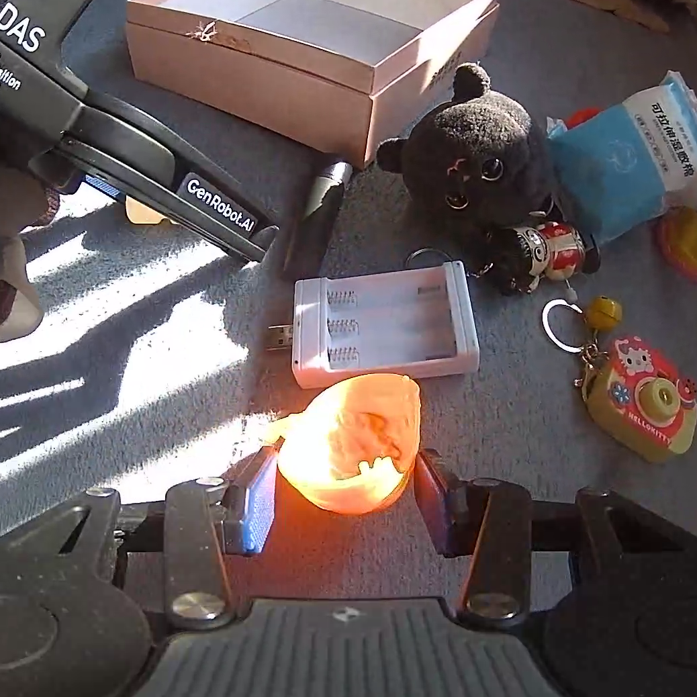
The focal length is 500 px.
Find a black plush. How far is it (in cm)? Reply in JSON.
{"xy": [475, 156], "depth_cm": 19.5}
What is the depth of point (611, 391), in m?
0.197
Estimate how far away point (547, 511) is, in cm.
8.8
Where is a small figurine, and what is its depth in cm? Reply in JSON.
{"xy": [548, 246], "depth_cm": 23.0}
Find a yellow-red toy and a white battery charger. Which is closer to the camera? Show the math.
Yellow-red toy: at (696, 240), depth ≈ 25.1 cm
White battery charger: at (384, 323), depth ≈ 20.8 cm
Compare the depths: 20.8 < 25.1
Closer: white battery charger
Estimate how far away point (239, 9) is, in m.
0.349
